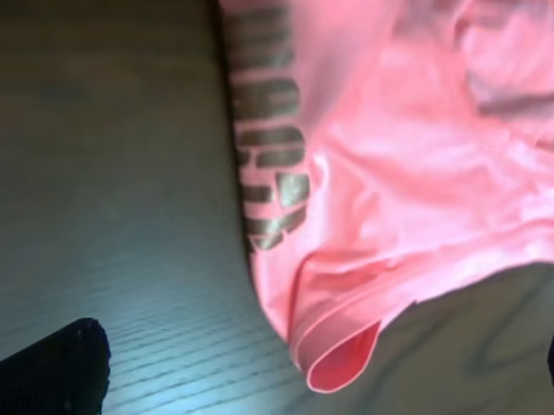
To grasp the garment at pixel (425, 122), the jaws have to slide right.
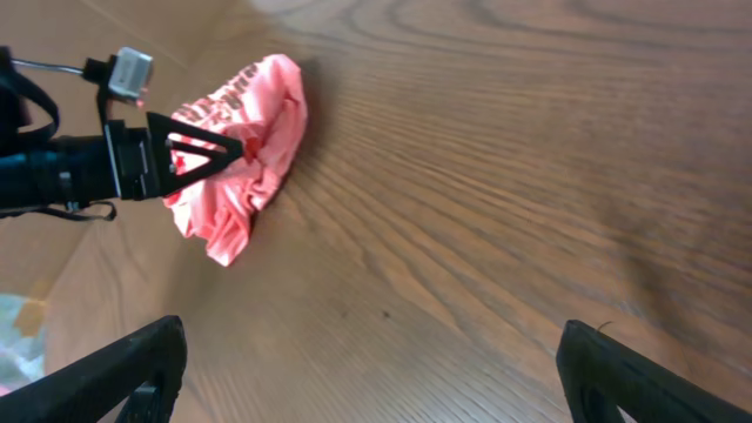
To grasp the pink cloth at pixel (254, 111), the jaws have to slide left.
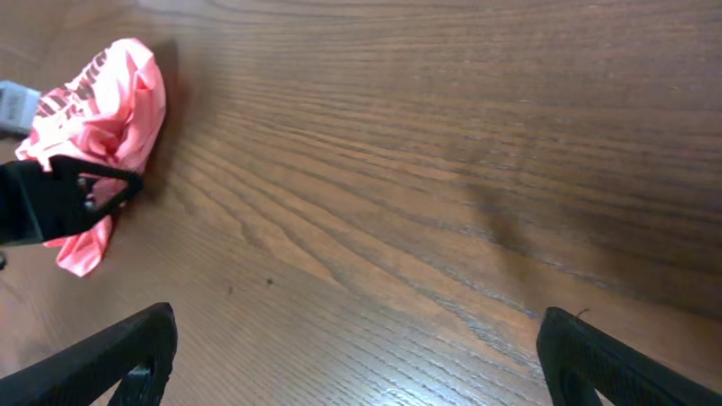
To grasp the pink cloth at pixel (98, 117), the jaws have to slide left.
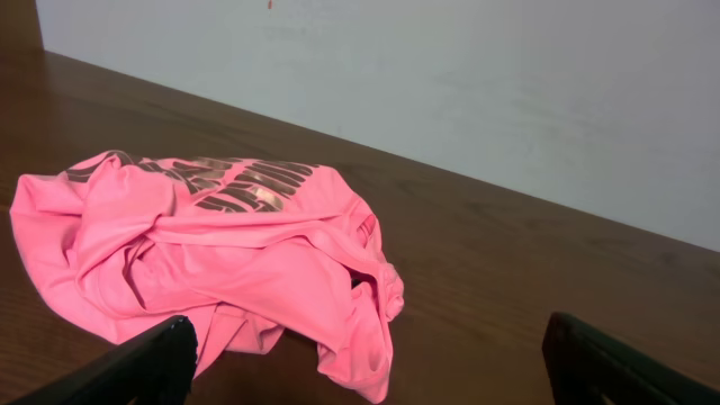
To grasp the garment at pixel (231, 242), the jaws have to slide left.
